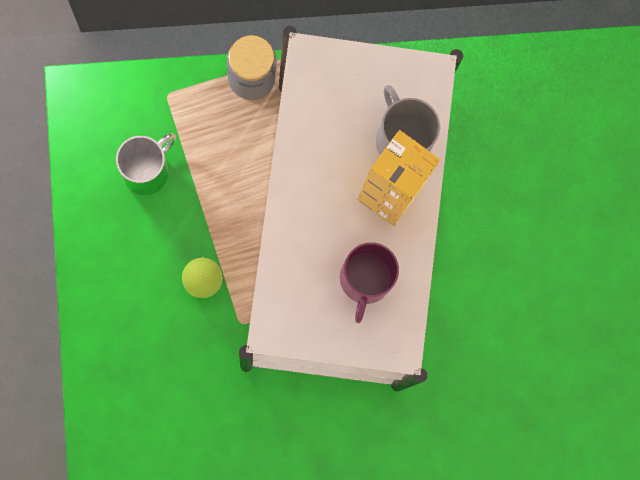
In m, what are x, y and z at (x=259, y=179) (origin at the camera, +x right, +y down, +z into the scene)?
(-0.109, -0.109, 2.257)

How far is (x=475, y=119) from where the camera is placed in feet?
7.55

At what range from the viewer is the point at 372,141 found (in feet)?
6.45

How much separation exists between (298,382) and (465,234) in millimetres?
402

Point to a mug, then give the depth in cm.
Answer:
[407, 121], 197.1 cm

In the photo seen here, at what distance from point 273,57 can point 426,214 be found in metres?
0.42

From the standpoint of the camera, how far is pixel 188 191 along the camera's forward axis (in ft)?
7.38

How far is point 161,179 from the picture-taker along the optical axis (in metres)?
2.19

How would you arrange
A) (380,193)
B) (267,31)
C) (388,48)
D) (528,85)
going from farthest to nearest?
(267,31), (528,85), (388,48), (380,193)

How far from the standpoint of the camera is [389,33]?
3.07 meters

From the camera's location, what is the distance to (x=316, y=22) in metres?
3.06

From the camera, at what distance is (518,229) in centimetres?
227.1

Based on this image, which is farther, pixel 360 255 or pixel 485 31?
pixel 485 31

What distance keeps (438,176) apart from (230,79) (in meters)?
0.47

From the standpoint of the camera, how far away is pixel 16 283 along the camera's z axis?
2.92 m

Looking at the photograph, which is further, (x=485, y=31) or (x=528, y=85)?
(x=485, y=31)

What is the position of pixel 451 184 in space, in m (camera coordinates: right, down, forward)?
(0.239, -0.101, 2.278)

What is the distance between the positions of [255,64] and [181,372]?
55.1 cm
